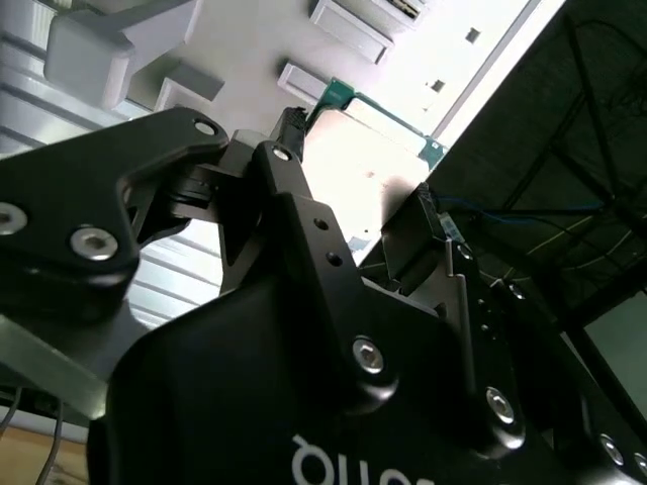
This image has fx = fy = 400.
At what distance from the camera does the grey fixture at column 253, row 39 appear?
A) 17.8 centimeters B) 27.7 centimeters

B) 27.7 centimeters

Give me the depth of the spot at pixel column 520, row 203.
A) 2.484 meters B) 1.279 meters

B) 1.279 meters

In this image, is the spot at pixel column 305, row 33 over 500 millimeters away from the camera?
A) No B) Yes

A) No

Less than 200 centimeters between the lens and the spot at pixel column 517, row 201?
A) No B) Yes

B) Yes

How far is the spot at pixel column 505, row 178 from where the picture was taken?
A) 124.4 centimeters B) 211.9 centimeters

A) 124.4 centimeters

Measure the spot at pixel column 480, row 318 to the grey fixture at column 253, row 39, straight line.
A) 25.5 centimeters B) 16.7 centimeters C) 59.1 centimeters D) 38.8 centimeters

A) 25.5 centimeters

